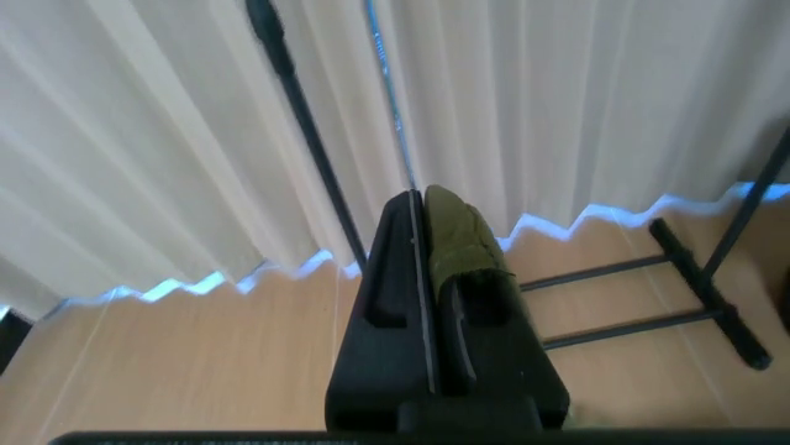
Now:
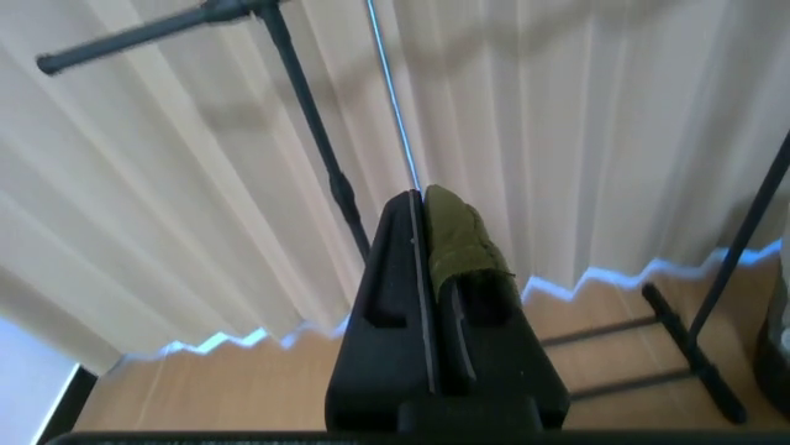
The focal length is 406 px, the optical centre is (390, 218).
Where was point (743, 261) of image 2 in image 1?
[769, 196]
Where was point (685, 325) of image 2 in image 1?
[699, 264]
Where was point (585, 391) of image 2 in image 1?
[582, 334]
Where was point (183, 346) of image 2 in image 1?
[129, 292]
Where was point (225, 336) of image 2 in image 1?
[176, 284]
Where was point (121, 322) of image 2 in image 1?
[51, 258]
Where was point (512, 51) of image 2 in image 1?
out of view
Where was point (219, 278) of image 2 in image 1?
[155, 200]
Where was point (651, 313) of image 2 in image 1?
[659, 251]
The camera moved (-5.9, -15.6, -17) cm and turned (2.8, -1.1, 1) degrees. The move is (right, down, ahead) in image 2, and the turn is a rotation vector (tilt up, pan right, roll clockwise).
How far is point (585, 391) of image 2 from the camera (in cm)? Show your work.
Same point in image 1: (582, 334)
Lens distortion: small
With the camera's turn undone = (582, 334) rotated by (-2.8, 1.1, -1) degrees = (597, 353)
Shift in y = 353 − 391 = -38 px
Pixels from centre = 353 − 218 = 135 px
Depth = (focal length × move down − pixels from centre × move ahead) / shift = (406 × (-15.6) − 135 × (-17)) / (-38) = (-6333.6 − (-2295)) / (-38) = -4038.6 / (-38) = 106.3 cm
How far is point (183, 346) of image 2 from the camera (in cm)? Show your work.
Same point in image 1: (129, 292)
Lens distortion: small
With the camera's turn undone = (129, 292) rotated by (-2.8, 1.1, -1) degrees = (139, 316)
Shift in x = 139 − 183 = -44 px
Pixels from centre = 139 − 390 = -251 px
Depth = (focal length × move right − pixels from centre × move ahead) / shift = (406 × (-5.9) − (-251) × (-17)) / (-44) = (-2395.4 − 4267) / (-44) = -6662.4 / (-44) = 151.4 cm
